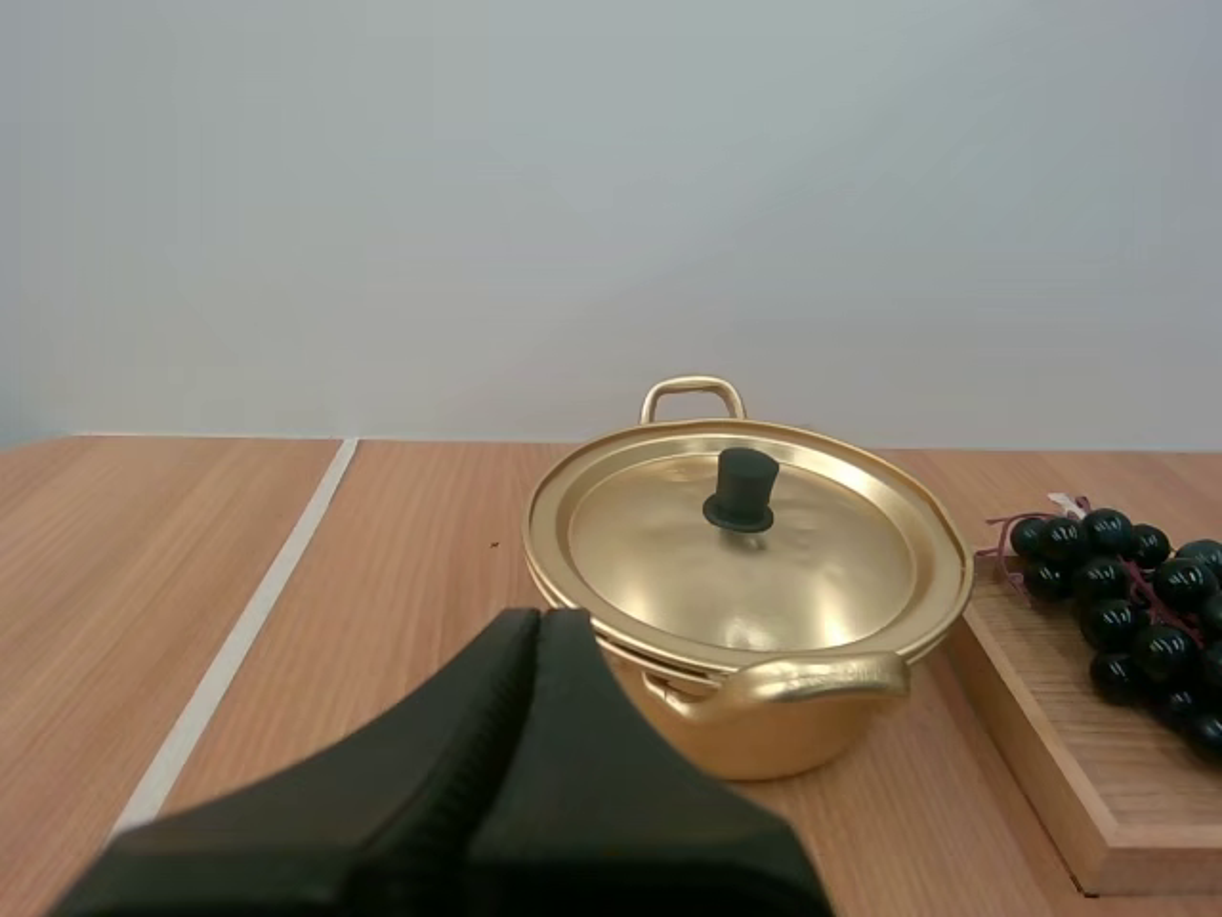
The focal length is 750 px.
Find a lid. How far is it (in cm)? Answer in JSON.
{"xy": [732, 543], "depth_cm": 27.2}
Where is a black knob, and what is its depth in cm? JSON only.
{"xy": [749, 472], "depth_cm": 27.4}
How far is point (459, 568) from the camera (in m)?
0.376
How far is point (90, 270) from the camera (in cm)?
42.9
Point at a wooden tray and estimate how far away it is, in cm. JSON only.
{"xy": [1127, 803], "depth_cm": 25.9}
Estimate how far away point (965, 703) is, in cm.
30.9
